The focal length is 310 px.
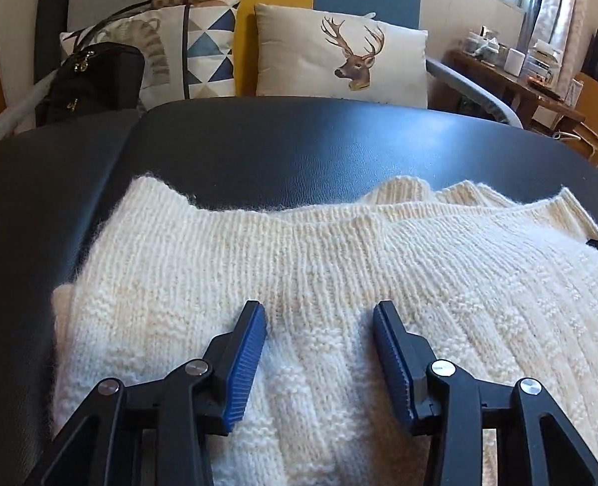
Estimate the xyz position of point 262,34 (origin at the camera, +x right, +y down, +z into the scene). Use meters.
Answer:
(-0.103, -0.538, 0.658)

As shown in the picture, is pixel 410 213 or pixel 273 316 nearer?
pixel 273 316

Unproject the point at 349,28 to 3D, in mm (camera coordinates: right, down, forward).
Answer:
(127, -569, 659)

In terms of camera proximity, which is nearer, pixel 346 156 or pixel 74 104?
pixel 346 156

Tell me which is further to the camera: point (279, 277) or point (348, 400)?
point (279, 277)

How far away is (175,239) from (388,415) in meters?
0.139

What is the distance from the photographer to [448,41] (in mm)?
1057

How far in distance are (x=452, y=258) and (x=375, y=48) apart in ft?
2.471

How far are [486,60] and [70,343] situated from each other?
4.948ft

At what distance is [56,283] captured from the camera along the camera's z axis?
0.526 ft

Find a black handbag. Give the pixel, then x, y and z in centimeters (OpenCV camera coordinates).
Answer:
(97, 79), at (-45.1, -35.4, 49.6)

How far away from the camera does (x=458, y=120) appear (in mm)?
402

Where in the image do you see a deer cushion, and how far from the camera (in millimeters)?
(342, 54), 670 millimeters

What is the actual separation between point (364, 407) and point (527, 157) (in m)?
0.457

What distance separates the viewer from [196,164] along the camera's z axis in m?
0.256

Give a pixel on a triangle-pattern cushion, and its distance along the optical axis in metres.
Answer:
[202,44], 0.590 metres

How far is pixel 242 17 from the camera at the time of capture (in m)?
0.651

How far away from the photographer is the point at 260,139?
291 mm

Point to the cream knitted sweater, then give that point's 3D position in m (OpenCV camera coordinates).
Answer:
[372,278], at (0.037, 0.018, 0.152)

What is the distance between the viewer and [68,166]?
0.799ft

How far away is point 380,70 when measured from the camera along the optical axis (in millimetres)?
709
